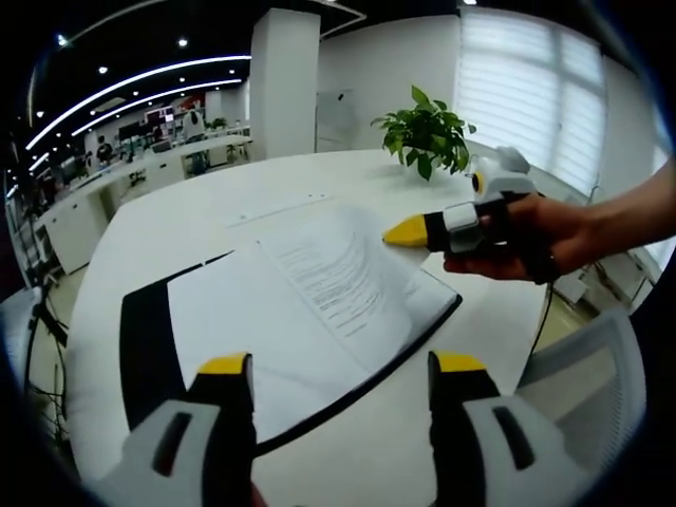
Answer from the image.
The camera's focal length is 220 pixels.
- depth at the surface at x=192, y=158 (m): 3.43
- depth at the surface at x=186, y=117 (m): 2.87
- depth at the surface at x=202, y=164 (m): 3.62
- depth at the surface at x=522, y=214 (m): 0.16
